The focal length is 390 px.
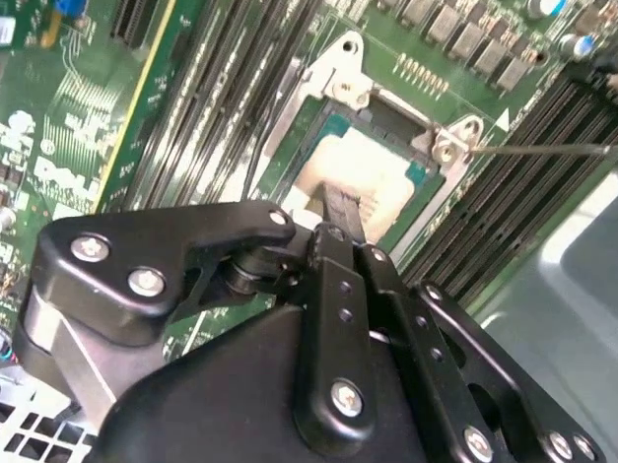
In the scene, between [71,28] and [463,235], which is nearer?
[71,28]

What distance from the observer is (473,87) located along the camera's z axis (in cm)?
14.5

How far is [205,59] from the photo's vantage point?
13.6cm

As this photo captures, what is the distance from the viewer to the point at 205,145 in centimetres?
15.0

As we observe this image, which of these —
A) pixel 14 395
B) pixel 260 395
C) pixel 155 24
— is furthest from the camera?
pixel 14 395

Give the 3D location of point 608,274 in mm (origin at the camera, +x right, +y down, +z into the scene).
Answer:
(116, 17, 150)

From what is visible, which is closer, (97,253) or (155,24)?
(97,253)

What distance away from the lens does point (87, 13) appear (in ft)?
0.429

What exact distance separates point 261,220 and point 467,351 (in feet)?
0.217

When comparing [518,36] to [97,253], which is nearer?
[97,253]

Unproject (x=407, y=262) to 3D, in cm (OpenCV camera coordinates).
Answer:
(4.5, 1.4, 17.9)

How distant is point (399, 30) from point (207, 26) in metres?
0.067

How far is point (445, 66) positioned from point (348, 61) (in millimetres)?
36

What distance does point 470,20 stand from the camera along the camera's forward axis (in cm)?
13.4

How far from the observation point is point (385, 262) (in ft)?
0.420

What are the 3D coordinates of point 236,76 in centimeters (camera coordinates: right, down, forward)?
(-2.6, -5.6, 14.0)

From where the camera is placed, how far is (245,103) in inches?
5.68

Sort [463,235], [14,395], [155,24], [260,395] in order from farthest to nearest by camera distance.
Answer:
[14,395]
[463,235]
[155,24]
[260,395]

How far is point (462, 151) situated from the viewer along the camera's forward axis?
0.499ft

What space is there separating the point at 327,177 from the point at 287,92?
35 mm

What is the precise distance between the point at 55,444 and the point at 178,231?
0.710ft

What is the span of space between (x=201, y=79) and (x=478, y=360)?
0.127 metres

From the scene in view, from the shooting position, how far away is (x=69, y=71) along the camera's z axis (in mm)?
139
